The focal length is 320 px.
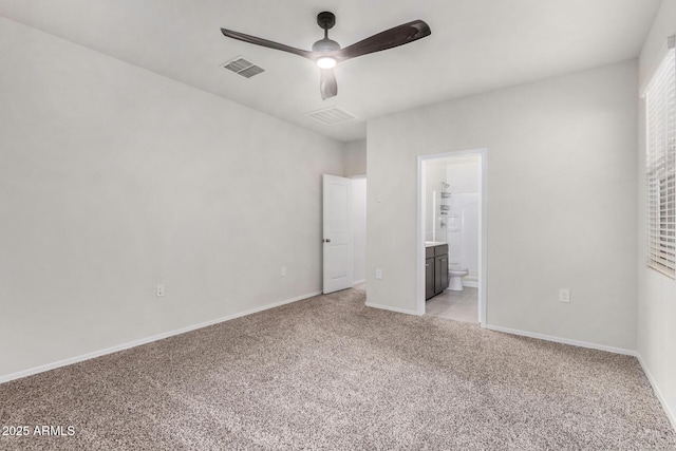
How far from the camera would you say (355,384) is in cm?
231

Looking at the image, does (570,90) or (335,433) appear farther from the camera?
(570,90)

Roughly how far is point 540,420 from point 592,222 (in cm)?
199

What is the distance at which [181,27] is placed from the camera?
243 centimetres

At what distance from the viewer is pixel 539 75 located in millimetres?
3141

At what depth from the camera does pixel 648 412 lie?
1.96 m

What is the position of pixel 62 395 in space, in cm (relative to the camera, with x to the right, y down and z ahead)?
(-182, 113, 215)

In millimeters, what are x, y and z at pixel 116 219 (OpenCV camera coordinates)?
(-1990, -57, 2912)

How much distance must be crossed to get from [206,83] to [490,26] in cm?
272

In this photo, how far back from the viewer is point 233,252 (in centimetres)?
393

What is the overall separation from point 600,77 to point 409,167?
199 centimetres

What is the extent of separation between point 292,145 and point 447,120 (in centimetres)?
218

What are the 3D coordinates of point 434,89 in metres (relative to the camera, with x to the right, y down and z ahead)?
(1.04, -1.46, 3.48)

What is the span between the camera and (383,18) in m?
2.28

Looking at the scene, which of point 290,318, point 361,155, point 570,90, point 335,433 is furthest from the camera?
point 361,155

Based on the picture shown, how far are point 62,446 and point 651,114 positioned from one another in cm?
432

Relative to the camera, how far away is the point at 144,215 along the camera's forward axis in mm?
3111

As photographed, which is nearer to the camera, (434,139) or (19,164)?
(19,164)

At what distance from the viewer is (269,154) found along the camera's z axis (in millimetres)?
4402

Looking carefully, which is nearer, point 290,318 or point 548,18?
point 548,18

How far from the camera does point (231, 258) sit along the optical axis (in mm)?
3906

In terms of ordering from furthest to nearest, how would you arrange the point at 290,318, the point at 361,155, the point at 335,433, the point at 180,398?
the point at 361,155, the point at 290,318, the point at 180,398, the point at 335,433

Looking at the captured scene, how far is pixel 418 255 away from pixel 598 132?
7.00ft
